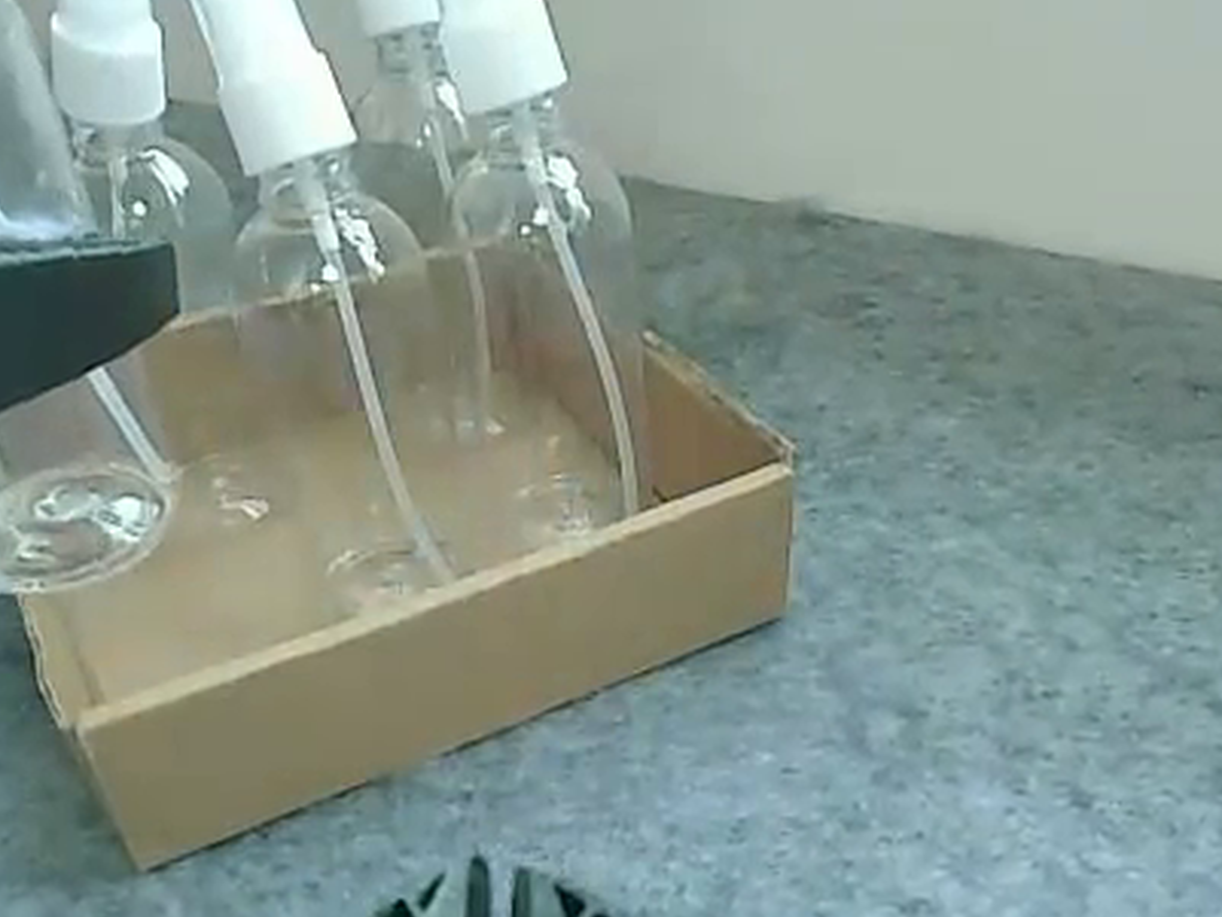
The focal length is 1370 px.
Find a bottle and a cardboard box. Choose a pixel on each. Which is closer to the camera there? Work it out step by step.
Bottle: pixel (543, 220), depth ≈ 28.4 cm
Cardboard box: pixel (217, 705), depth ≈ 25.2 cm
Comparison: 25.2 < 28.4
Closer to the camera: cardboard box
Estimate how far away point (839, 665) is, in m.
0.300
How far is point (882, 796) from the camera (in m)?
0.270
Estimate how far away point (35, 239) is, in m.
0.189
